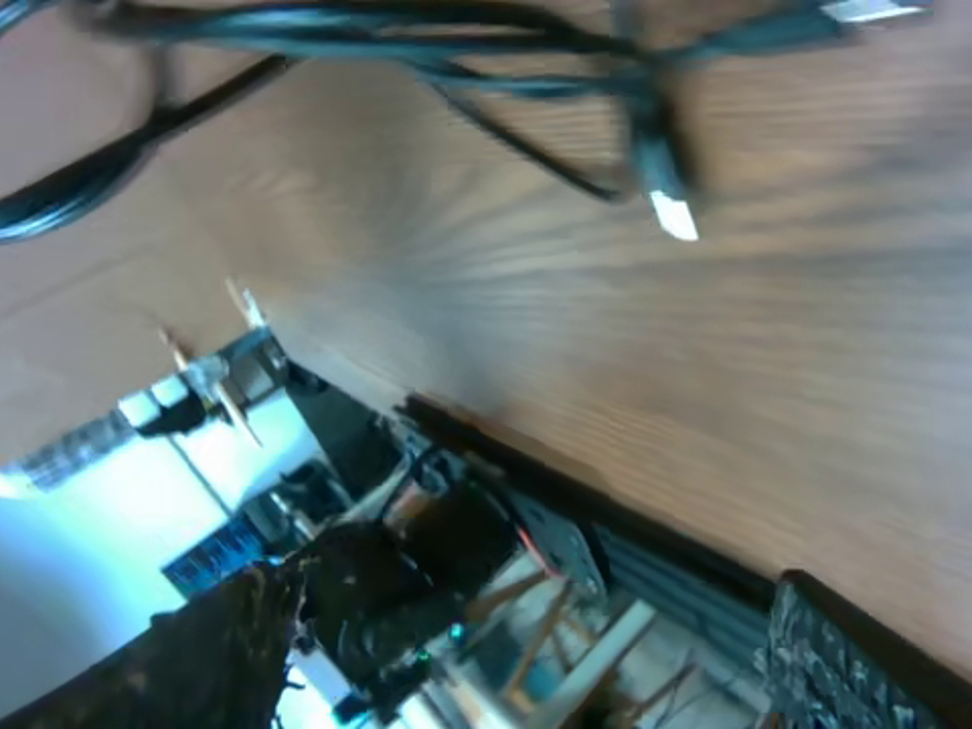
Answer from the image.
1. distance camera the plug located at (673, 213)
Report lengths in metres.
Depth: 0.218 metres.
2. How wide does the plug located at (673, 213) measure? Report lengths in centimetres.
That'd be about 1.5 centimetres.
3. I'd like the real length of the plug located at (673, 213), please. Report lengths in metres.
0.044 metres or so.
